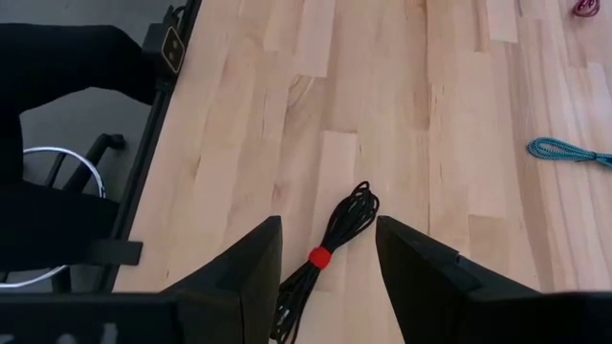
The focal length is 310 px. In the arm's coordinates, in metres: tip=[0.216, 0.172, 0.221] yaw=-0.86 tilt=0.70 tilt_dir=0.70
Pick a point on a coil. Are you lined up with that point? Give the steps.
Coil: pixel (329, 243)
Going straight down, the gripper lands at: (311, 265)
Error right in the image ≈ 0.019 m
Error up in the image ≈ 0.022 m
Image right, in the arm's axes = (cos(yaw), sin(yaw)) = (cos(-0.86), sin(-0.86)) = (0.652, -0.758)
Image up, in the arm's axes = (-sin(yaw), cos(yaw)) = (0.758, 0.652)
Move = error right × image right + error up × image up = 0.019 × (0.652, -0.758) + 0.022 × (0.758, 0.652) = (0.029, 0.000) m
Target = tip + move = (0.216, 0.172) + (0.029, 0.000) = (0.245, 0.172) m
Length of the move = √(0.029² + 0.000²) = 0.029 m
Lined up (within 0.02 m)? 0.029 ≥ 0.02, so no
